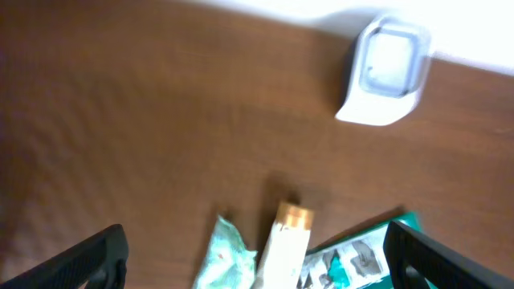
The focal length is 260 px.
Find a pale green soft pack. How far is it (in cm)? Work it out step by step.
Position in the image: (227, 270)
Edges: (207, 252), (254, 269)
Span in the image = √((254 − 207)² + (269 − 252)²) = 50 px
Actual span ≈ 6.5 cm
Depth = focal length × actual span / span in the image = 260 × 6.5 / 50 = 33.8 cm
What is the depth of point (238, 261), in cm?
33.5
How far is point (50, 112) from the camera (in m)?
0.378
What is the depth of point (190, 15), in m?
0.420
